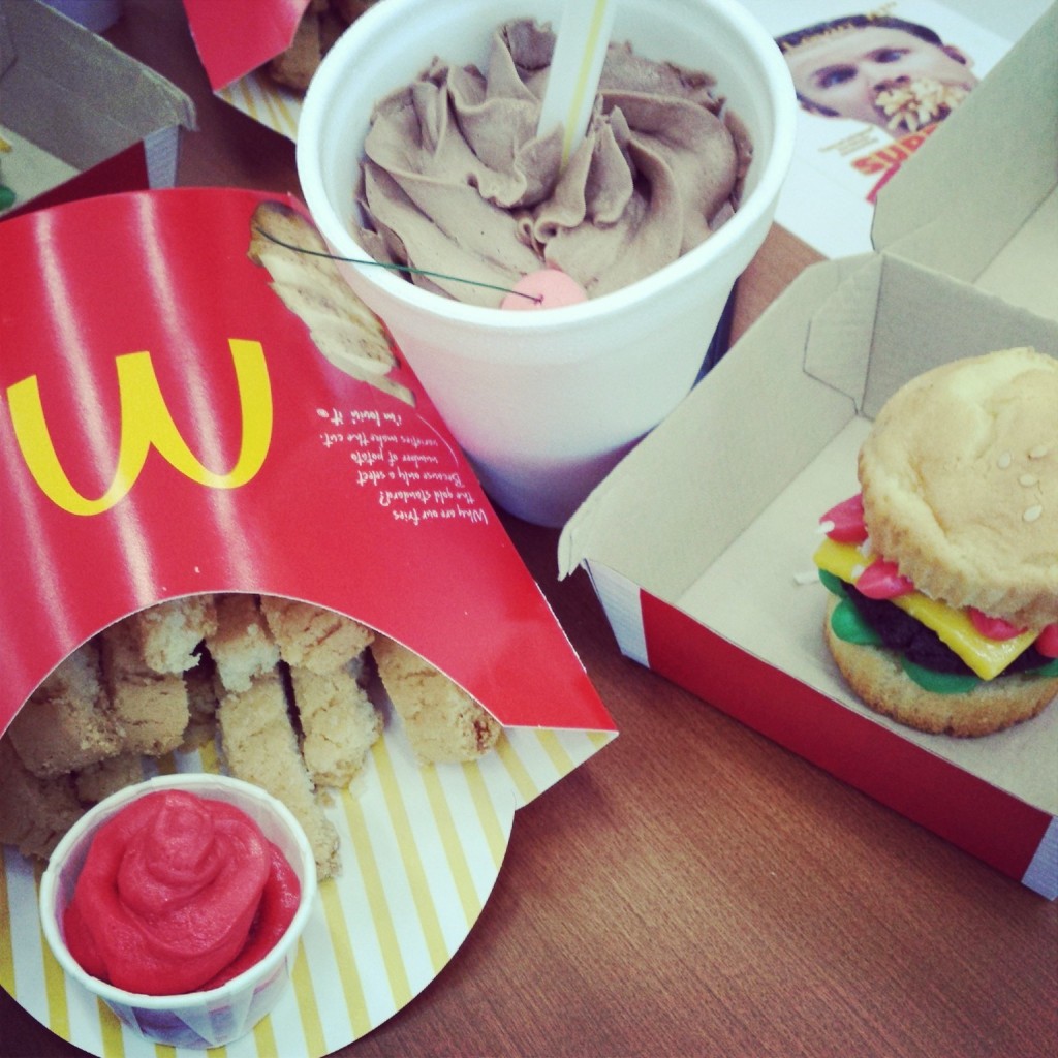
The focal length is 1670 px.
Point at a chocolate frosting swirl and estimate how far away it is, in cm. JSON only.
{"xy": [520, 184], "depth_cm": 31.0}
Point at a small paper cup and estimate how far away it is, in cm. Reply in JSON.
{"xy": [190, 1006], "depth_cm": 27.1}
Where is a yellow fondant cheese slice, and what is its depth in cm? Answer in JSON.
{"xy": [932, 616], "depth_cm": 30.5}
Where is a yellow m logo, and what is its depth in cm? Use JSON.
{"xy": [145, 430], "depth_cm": 29.5}
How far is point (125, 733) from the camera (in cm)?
30.4
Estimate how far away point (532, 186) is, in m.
0.312
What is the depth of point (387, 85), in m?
0.321
